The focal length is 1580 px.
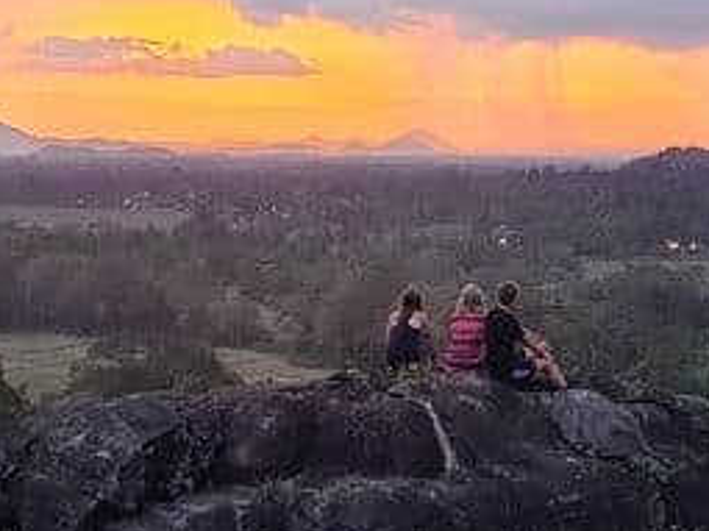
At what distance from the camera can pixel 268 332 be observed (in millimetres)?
73461

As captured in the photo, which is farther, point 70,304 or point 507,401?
point 70,304

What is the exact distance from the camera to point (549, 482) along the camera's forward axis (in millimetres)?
11464

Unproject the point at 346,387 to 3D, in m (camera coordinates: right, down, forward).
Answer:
(-0.04, 0.94, 12.23)

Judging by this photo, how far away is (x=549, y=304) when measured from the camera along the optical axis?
221 ft

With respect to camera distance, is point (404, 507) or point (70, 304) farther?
point (70, 304)

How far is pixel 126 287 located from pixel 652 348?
2806cm

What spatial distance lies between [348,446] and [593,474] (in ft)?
5.98

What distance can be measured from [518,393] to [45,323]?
66714 millimetres

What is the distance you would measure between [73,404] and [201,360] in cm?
4352

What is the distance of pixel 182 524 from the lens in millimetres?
10871

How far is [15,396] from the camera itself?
136ft

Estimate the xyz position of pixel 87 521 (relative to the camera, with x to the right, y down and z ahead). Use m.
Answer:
(-1.79, 1.76, 11.23)

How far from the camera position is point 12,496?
38.2 feet

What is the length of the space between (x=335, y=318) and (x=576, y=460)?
5734 cm

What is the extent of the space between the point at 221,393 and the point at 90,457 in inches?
46.6

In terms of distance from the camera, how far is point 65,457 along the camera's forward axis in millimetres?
11534

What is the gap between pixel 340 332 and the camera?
66803 millimetres

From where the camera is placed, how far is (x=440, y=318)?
194 ft

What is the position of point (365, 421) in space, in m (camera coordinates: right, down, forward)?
(0.10, 1.16, 11.81)
